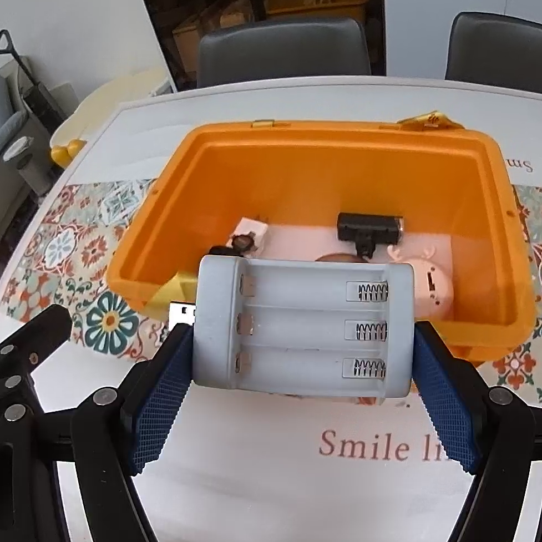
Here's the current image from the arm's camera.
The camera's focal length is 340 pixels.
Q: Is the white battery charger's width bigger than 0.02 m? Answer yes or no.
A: Yes
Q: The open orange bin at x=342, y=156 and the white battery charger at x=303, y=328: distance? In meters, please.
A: About 0.224 m
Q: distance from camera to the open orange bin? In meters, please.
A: About 0.307 m
